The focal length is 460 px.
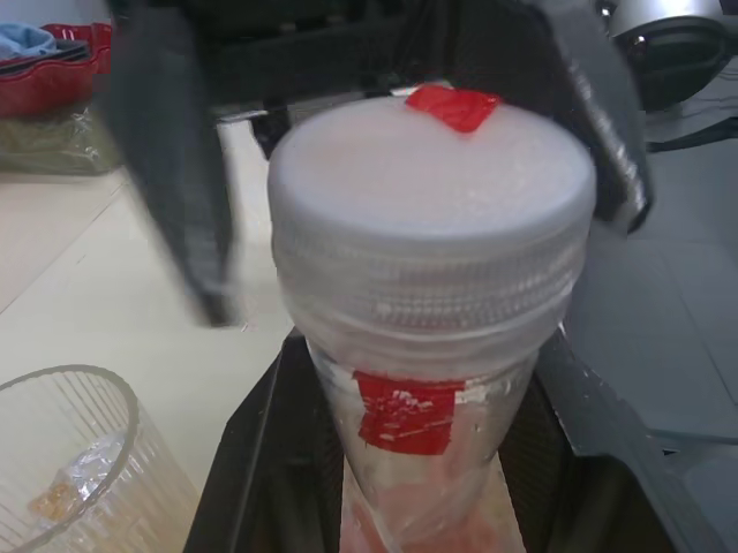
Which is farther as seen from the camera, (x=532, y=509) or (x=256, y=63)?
(x=256, y=63)

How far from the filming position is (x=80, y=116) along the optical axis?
17.60 inches

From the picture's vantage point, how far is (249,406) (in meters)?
0.06

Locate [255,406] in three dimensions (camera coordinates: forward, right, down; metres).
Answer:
(0.063, -0.015, 0.018)

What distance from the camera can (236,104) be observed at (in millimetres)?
101

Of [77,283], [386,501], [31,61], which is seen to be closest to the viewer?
[386,501]

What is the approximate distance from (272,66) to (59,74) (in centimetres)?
44.3

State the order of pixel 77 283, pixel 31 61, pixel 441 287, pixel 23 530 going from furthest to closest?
pixel 31 61 > pixel 77 283 > pixel 23 530 > pixel 441 287

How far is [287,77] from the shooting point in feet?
0.32

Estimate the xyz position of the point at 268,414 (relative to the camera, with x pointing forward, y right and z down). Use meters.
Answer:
(0.061, -0.013, 0.018)

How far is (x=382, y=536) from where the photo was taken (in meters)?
0.08

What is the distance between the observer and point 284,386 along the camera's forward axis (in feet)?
0.21

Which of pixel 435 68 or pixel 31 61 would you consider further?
pixel 31 61

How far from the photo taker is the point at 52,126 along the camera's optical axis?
0.44 m

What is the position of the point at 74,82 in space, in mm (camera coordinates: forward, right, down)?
(434, -281, -186)

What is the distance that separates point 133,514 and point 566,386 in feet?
0.47

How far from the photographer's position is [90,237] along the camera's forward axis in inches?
15.32

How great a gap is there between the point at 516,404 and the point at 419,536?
3.4 centimetres

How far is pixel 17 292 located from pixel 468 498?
0.39 m

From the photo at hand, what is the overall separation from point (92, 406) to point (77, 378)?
11 mm

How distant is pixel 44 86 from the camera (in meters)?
0.42

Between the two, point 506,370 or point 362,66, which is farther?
point 362,66

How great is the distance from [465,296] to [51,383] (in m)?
0.17
